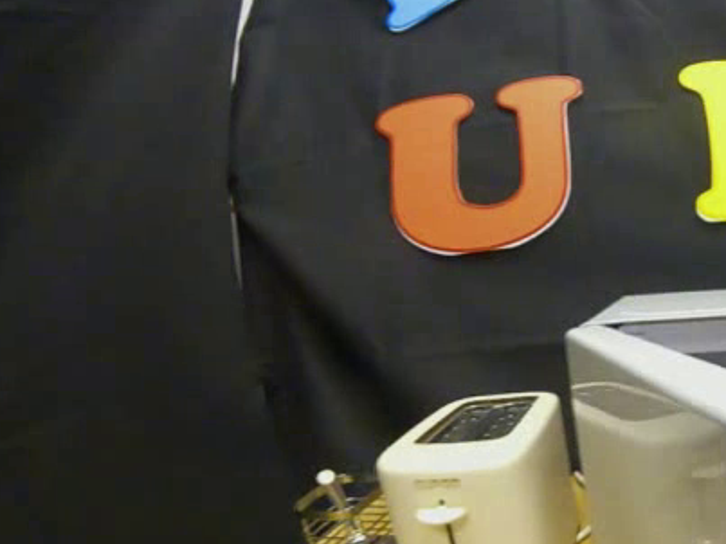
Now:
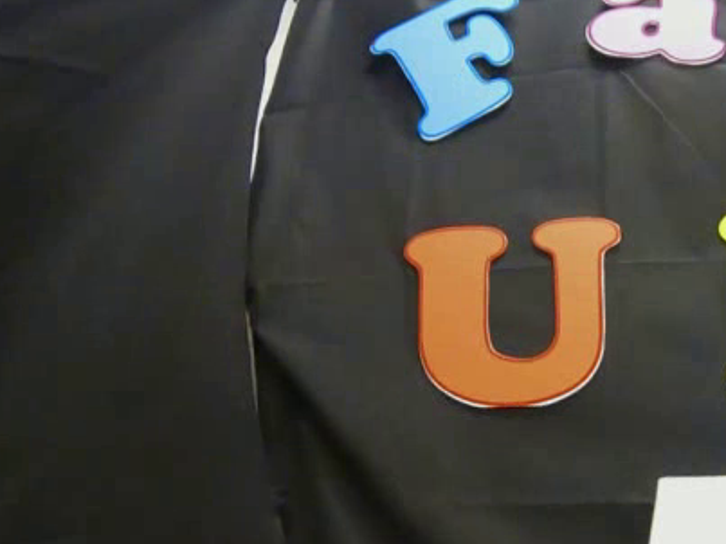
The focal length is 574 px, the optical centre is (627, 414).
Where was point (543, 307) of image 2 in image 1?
[509, 157]
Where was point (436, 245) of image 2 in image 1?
[406, 115]
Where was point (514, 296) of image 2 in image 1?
[481, 150]
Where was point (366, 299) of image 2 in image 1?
[341, 173]
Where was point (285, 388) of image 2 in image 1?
[266, 261]
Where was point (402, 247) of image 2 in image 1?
[374, 122]
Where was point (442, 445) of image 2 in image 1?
[415, 298]
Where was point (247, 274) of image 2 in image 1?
[231, 166]
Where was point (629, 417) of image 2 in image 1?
[600, 254]
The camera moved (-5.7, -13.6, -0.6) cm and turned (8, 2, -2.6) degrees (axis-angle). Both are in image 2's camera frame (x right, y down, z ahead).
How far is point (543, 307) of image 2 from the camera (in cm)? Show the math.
Match in image 1: (509, 157)
Lens distortion: too large to triangulate
Estimated depth ≈ 74.8 cm
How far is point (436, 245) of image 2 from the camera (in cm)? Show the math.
Match in image 1: (406, 115)
Lens distortion: too large to triangulate
Estimated depth ≈ 73.3 cm
